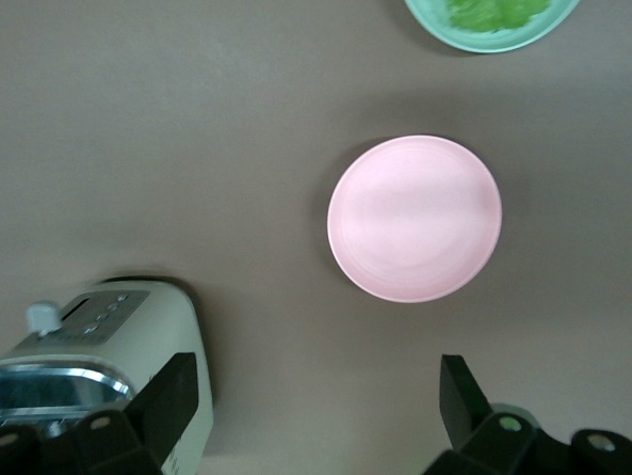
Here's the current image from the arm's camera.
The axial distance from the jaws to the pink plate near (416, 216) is 33.5 cm.
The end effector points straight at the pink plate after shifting 9.5 cm to the right and 4.2 cm up.
